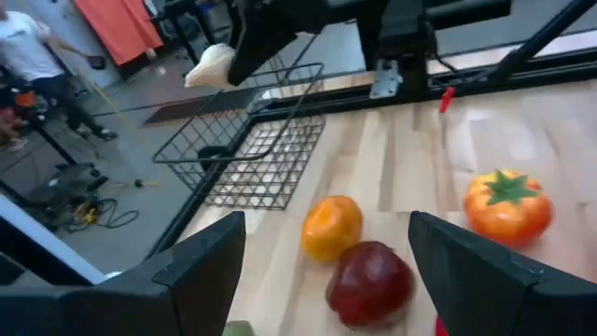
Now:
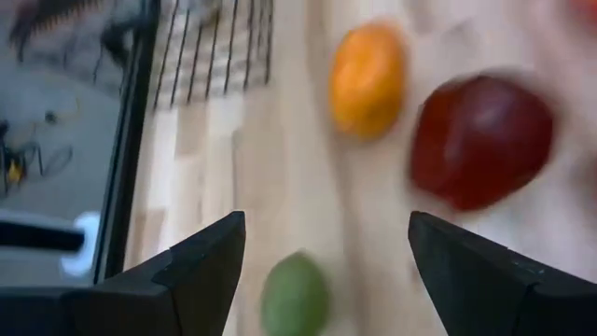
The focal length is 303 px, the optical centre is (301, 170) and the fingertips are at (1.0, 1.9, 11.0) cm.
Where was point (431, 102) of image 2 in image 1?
[344, 251]
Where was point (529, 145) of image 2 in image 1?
[391, 291]
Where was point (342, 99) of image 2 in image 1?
[306, 235]
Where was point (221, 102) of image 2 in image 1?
[252, 212]
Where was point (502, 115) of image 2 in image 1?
[380, 269]
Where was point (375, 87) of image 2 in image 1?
[328, 233]
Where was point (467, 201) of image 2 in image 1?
[349, 320]
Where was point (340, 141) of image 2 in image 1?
[305, 261]
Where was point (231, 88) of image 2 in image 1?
[261, 206]
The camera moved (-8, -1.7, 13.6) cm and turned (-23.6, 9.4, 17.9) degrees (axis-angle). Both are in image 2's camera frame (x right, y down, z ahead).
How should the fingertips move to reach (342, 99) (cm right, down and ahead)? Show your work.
In image 1: (306, 235)
Lens distortion: small
With the camera's turn undone = (306, 235) rotated by (23.6, -9.4, -17.9) degrees = (256, 113)
Parallax in x = 256 - 342 = -86 px
Pixels from centre = 256 - 301 = -45 px
Depth = (focal length * move right - pixels from centre * move ahead) / parallax = (303 * (-8) - (-45) * 13.6) / (-86) = (-2424 - (-612)) / (-86) = -1812 / (-86) = 21.1 cm
Right of the camera = (x - centre x) * depth / focal length = (342 - 301) * 21.1 / 303 = 2.9 cm
Down from the camera = (y - centre y) * depth / focal length = (99 - 170) * 21.1 / 303 = -4.9 cm
From the fingertips = (right, down, depth) - fingertips = (2.9, -4.9, 21.1) - (1.0, 1.9, 11.0) = (1.9, -6.8, 10.1) cm
Would closing now pinch that exact spot? no
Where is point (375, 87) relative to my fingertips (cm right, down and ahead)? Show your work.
In image 1: (328, 233)
Lens distortion: small
With the camera's turn undone = (328, 233) rotated by (23.6, -9.4, -17.9) degrees = (277, 105)
Parallax in x = 277 - 375 = -98 px
Pixels from centre = 277 - 301 = -24 px
Depth = (focal length * move right - pixels from centre * move ahead) / parallax = (303 * (-8) - (-24) * 13.6) / (-98) = (-2424 - (-326.4)) / (-98) = -2097.6 / (-98) = 21.4 cm
Right of the camera = (x - centre x) * depth / focal length = (375 - 301) * 21.4 / 303 = 5.2 cm
Down from the camera = (y - centre y) * depth / focal length = (87 - 170) * 21.4 / 303 = -5.9 cm
From the fingertips = (right, down, depth) - fingertips = (5.2, -5.9, 21.4) - (1.0, 1.9, 11.0) = (4.2, -7.8, 10.4) cm
Would closing now pinch that exact spot? no
